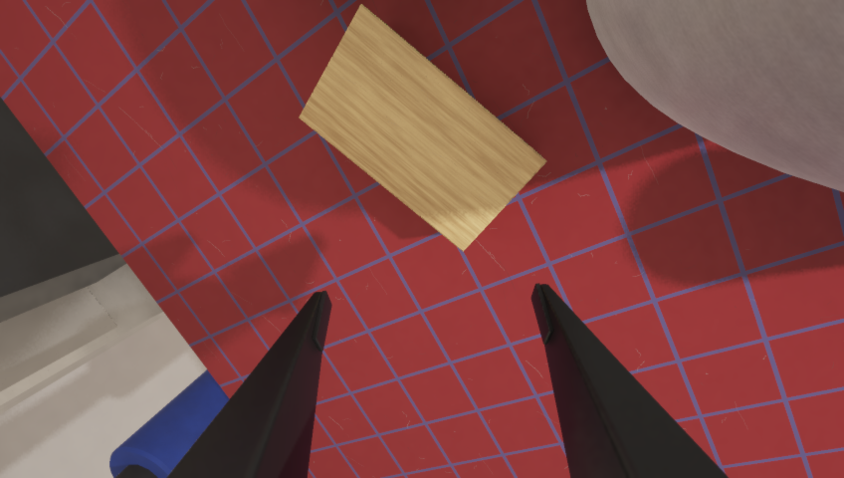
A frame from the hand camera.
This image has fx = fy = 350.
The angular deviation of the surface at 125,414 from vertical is 0 degrees.
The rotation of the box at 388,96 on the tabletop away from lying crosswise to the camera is 38 degrees.
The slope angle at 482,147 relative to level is 0 degrees.
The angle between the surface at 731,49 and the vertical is 2 degrees.
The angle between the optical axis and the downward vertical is 23 degrees.
